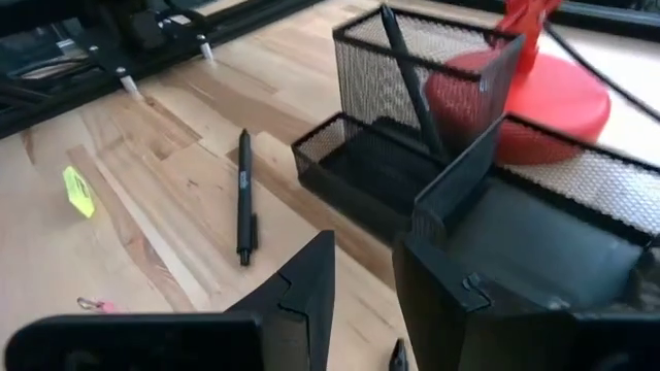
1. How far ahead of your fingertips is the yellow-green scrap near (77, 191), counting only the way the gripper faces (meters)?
0.144 meters.
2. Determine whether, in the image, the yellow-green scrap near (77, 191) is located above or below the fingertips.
Above.
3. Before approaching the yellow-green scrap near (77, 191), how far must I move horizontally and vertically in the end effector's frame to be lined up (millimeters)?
Left 211 millimeters, then down 38 millimeters.
